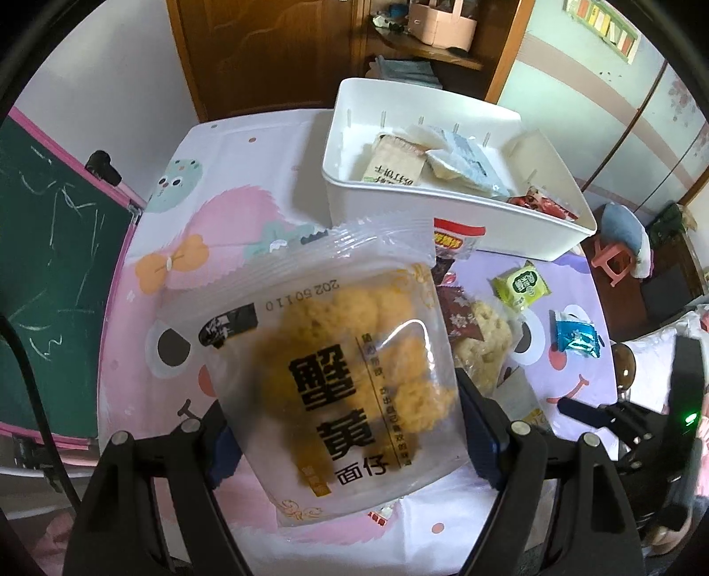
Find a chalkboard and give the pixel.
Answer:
(53, 266)

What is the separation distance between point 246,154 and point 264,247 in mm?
179

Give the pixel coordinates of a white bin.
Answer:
(443,213)

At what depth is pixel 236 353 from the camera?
0.076m

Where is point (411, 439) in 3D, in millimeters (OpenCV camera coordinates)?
(19, 46, 80)

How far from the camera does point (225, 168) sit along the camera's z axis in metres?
0.324

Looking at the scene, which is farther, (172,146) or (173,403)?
(172,146)

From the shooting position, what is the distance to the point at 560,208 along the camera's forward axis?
24.2 centimetres

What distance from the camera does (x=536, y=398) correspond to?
0.210 m

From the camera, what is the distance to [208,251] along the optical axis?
10.69 inches

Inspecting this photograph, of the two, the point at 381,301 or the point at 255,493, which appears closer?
the point at 381,301

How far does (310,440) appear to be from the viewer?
7.7cm

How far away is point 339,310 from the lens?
0.077 metres

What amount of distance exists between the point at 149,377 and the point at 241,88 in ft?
4.803

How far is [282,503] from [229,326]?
0.066 m

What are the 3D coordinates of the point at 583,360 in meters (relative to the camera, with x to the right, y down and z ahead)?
(0.286, 0.075, 0.241)

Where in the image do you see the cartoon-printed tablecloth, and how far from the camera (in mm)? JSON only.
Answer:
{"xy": [248, 231], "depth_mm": 283}

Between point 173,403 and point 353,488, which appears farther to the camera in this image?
point 173,403

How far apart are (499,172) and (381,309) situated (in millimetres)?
412

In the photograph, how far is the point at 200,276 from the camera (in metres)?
0.260
